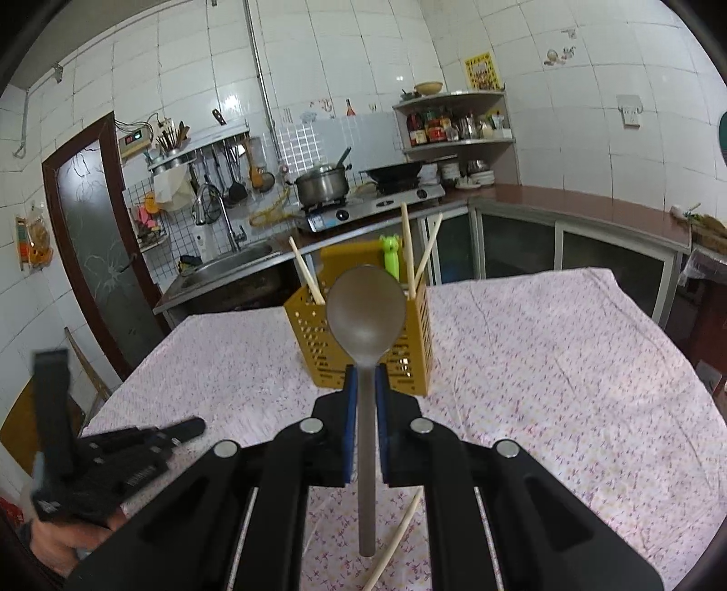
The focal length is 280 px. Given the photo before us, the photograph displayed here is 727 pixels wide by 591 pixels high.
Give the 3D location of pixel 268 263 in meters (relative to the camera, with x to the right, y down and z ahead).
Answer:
(-0.364, -0.135, 1.007)

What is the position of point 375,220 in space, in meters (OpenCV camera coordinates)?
(0.049, -0.343, 1.174)

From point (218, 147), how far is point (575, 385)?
64.79 inches

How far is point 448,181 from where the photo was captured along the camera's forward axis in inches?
67.92

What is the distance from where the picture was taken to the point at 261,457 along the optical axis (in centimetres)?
6.9

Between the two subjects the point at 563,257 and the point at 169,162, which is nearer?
the point at 563,257

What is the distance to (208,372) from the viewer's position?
429 millimetres

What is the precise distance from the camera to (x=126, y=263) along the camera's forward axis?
1.200m

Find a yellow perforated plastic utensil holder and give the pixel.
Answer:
(409, 337)

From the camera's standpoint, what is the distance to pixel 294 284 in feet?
3.801

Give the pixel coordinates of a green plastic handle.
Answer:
(392, 255)

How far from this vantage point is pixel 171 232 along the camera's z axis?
4.161 ft

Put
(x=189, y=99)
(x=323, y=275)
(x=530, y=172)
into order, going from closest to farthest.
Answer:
1. (x=323, y=275)
2. (x=189, y=99)
3. (x=530, y=172)

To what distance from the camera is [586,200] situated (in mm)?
957

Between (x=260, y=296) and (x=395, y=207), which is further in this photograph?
(x=395, y=207)

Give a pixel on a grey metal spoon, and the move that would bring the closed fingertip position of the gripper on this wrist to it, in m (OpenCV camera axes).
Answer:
(366, 314), offset (0.000, -0.030, -0.002)

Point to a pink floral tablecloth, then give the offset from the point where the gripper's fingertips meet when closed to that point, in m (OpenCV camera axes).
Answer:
(568,364), offset (0.259, 0.046, 0.150)

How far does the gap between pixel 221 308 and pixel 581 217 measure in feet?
4.789

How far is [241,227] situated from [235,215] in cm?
7.6

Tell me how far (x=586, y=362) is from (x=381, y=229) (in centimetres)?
104.9

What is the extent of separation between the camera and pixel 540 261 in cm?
107.3
